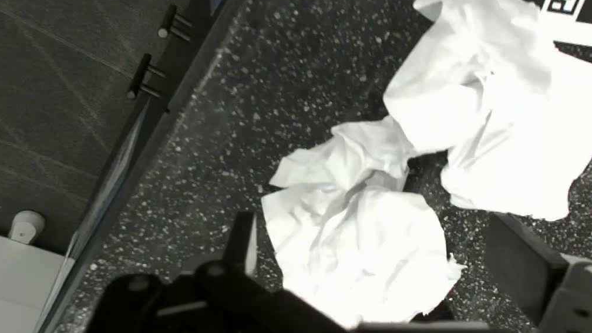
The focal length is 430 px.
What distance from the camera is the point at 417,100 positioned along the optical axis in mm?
177

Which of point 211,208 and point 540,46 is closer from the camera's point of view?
point 540,46

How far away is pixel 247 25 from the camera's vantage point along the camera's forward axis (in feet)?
0.61

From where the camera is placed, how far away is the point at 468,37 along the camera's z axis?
0.17 meters

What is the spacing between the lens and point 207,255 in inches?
9.66

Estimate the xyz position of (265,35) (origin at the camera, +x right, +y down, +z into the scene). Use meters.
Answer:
(-0.013, -0.058, 0.190)

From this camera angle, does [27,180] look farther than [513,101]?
Yes

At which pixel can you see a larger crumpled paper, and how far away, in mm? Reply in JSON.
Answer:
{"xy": [518, 147], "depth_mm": 188}

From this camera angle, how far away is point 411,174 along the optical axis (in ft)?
0.81

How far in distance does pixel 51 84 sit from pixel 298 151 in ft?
3.33

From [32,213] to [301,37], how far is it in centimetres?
123.3

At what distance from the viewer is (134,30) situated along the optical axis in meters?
0.99

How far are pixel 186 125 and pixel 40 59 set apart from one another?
0.97 m

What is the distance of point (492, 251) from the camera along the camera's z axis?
157 mm

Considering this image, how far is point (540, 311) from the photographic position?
0.416ft

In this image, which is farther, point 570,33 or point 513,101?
point 570,33

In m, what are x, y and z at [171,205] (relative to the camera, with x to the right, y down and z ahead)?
(-0.066, 0.021, 0.226)

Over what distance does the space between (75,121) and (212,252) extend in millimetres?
984
